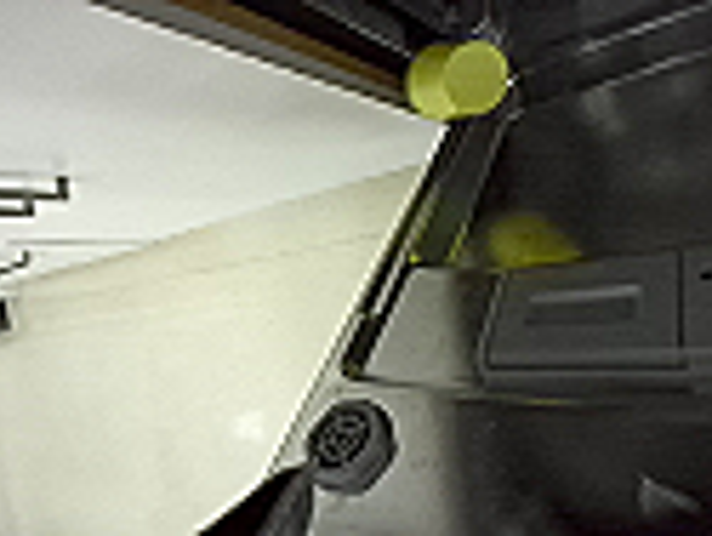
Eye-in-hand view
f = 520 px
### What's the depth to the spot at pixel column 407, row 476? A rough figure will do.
0.29 m

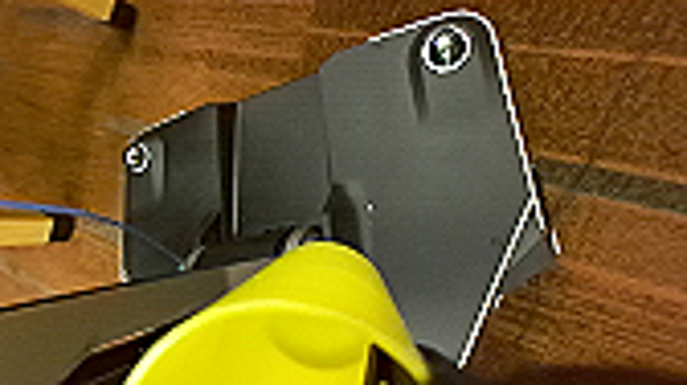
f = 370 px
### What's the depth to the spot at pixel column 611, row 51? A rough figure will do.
0.61 m

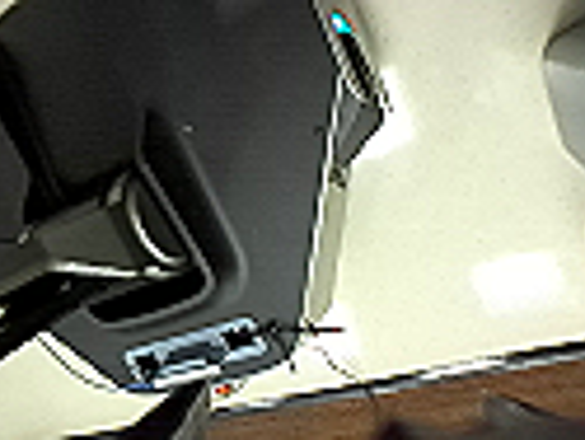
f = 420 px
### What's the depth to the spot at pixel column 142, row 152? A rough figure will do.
0.44 m

